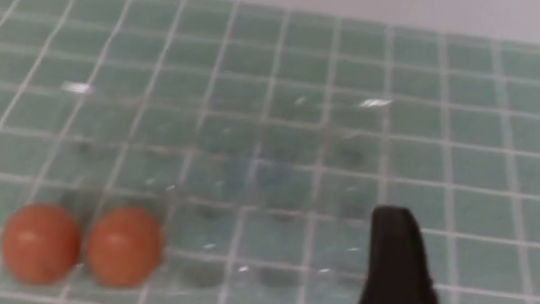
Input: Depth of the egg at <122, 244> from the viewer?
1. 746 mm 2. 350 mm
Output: 2
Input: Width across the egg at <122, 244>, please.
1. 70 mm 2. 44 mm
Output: 2
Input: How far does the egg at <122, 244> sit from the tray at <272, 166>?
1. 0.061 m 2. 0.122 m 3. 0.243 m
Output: 2
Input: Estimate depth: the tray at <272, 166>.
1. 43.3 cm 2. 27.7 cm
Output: 1
